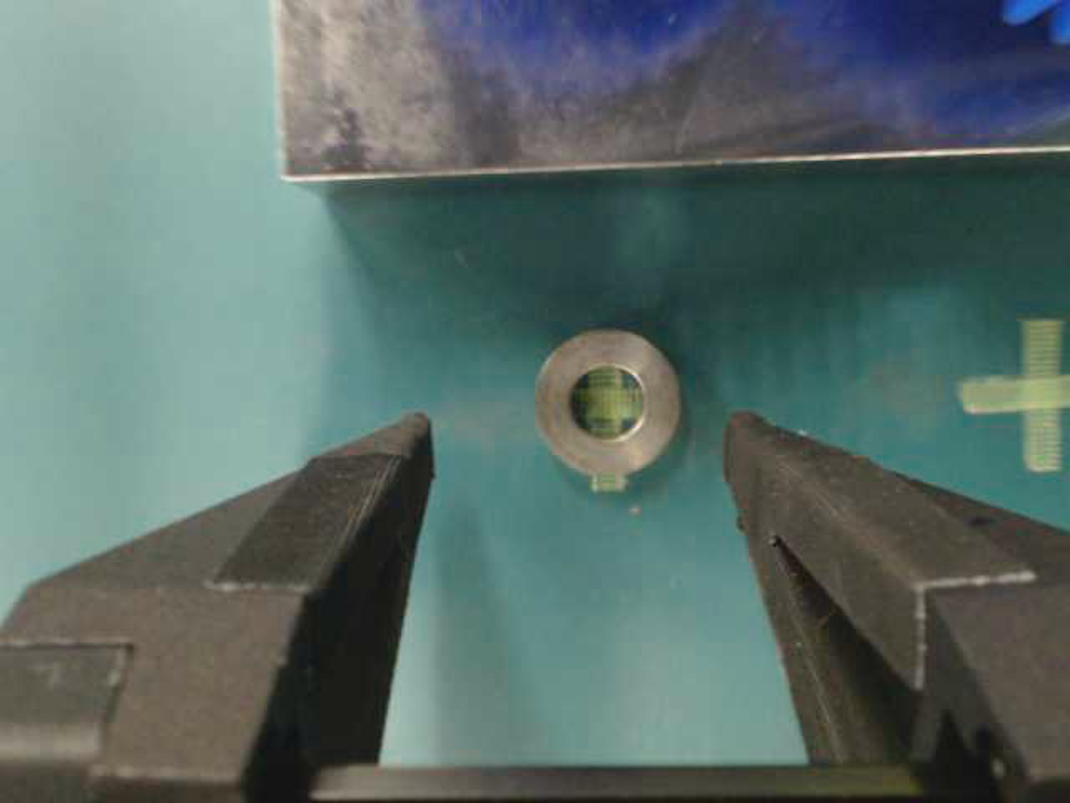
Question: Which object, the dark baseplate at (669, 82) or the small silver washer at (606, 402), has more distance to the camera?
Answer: The small silver washer.

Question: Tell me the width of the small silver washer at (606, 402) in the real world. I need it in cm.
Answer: 2.3 cm.

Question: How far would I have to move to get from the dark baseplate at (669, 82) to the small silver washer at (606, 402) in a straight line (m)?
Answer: 0.052 m.

